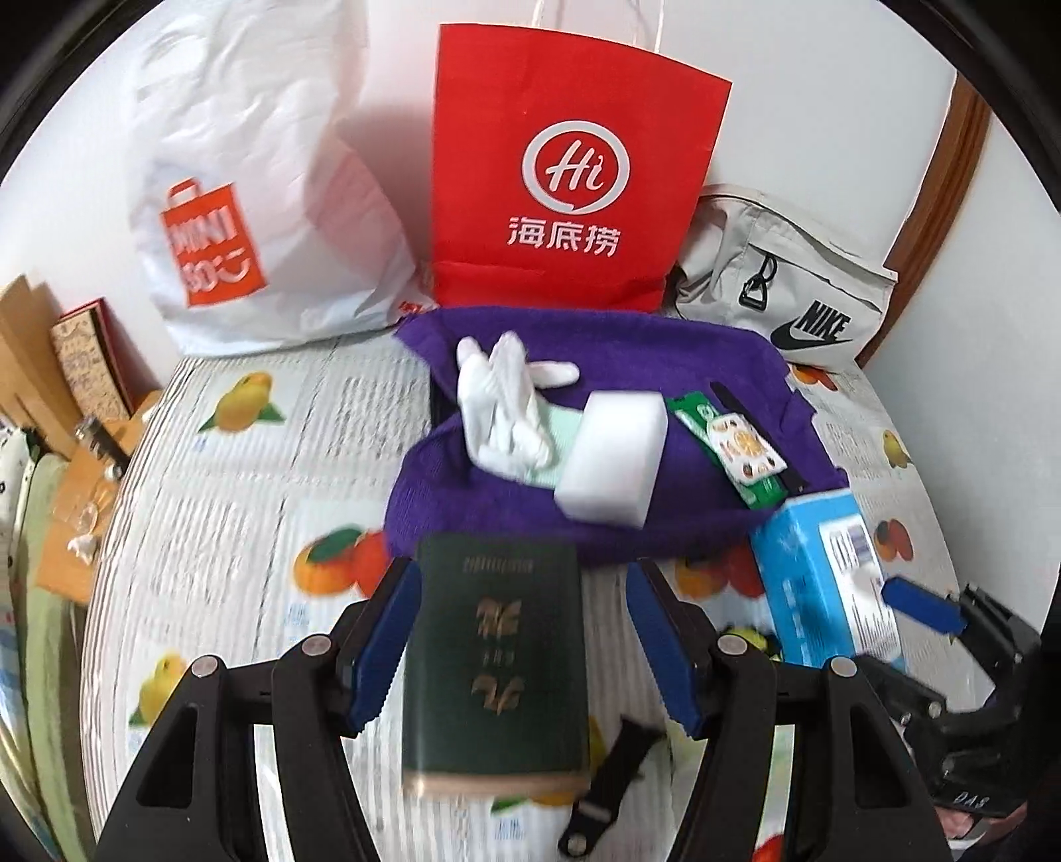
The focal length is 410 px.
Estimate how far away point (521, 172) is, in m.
0.259
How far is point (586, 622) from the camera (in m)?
0.228
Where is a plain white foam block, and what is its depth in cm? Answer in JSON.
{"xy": [605, 483], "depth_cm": 22.3}
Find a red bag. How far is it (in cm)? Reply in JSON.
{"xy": [572, 148], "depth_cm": 24.2}
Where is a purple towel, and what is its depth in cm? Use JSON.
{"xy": [687, 360], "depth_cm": 36.8}
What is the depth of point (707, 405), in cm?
33.5
